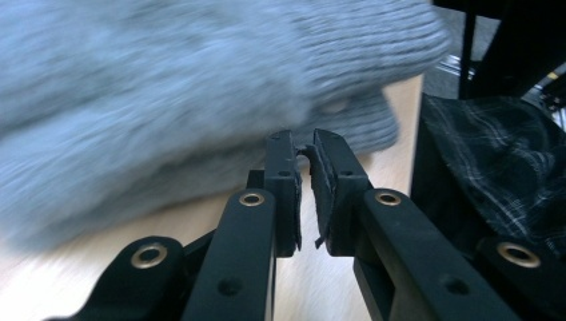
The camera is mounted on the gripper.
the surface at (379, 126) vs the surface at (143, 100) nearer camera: surface at (143, 100)
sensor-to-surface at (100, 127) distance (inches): 4.3
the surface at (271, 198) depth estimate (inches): 2.9
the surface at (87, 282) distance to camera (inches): 4.5
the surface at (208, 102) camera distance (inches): 4.5
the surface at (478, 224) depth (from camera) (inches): 9.1
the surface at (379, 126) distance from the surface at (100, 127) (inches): 4.9
